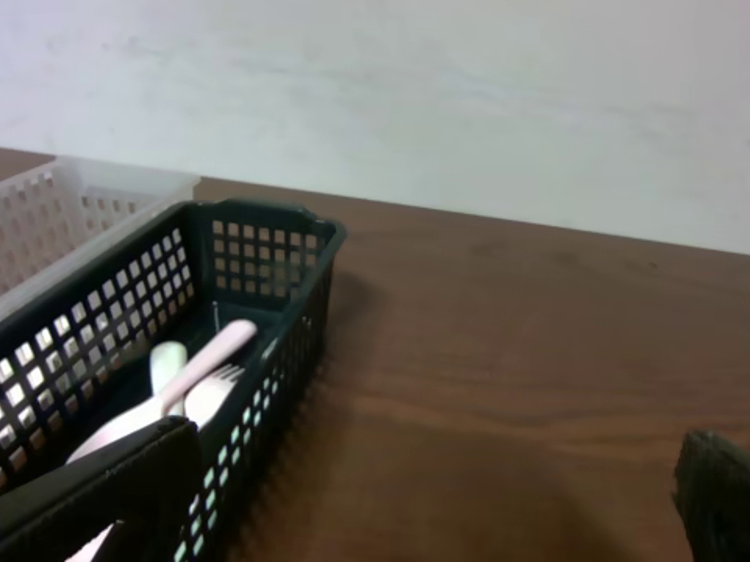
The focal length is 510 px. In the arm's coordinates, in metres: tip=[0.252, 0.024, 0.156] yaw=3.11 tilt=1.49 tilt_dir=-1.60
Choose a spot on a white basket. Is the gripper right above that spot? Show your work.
White basket: pixel (24, 231)
Where the gripper would land: below the image
Error right in the image: about -0.299 m
Error up in the image: about 0.268 m
Image right, in the arm's axes = (cos(yaw), sin(yaw)) = (cos(3.11), sin(3.11)) = (-1.000, 0.032)
Image up, in the arm's axes = (-sin(yaw), cos(yaw)) = (-0.032, -1.000)
Move = error right * image right + error up * image up = -0.299 * (-1.000, 0.032) + 0.268 * (-0.032, -1.000) = (0.290, -0.278) m
Target = tip + move = (0.252, 0.024) + (0.290, -0.278) = (0.542, -0.254) m
Length of the move = sqrt(0.290^2 + (-0.278)^2) = 0.402 m
Lined up (within 0.02 m)? 0.402 >= 0.02, so no
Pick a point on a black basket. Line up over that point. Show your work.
Black basket: pixel (228, 259)
Where the gripper would land: below the image
Error right in the image: about -0.155 m
Error up in the image: about 0.278 m
Image right, in the arm's axes = (cos(yaw), sin(yaw)) = (cos(3.11), sin(3.11)) = (-1.000, 0.032)
Image up, in the arm's axes = (-sin(yaw), cos(yaw)) = (-0.032, -1.000)
Move = error right * image right + error up * image up = -0.155 * (-1.000, 0.032) + 0.278 * (-0.032, -1.000) = (0.146, -0.283) m
Target = tip + move = (0.252, 0.024) + (0.146, -0.283) = (0.398, -0.259) m
Length of the move = sqrt(0.146^2 + (-0.283)^2) = 0.318 m
Lined up already (within 0.02 m)? 0.318 >= 0.02, so no
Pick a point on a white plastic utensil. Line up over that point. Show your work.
White plastic utensil: pixel (239, 330)
Where the gripper would land: below the image
Error right in the image: about -0.138 m
Error up in the image: about 0.237 m
Image right, in the arm's axes = (cos(yaw), sin(yaw)) = (cos(3.11), sin(3.11)) = (-1.000, 0.032)
Image up, in the arm's axes = (-sin(yaw), cos(yaw)) = (-0.032, -1.000)
Move = error right * image right + error up * image up = -0.138 * (-1.000, 0.032) + 0.237 * (-0.032, -1.000) = (0.130, -0.241) m
Target = tip + move = (0.252, 0.024) + (0.130, -0.241) = (0.382, -0.217) m
Length of the move = sqrt(0.130^2 + (-0.241)^2) = 0.274 m
Lined up already (within 0.02 m)? 0.274 >= 0.02, so no
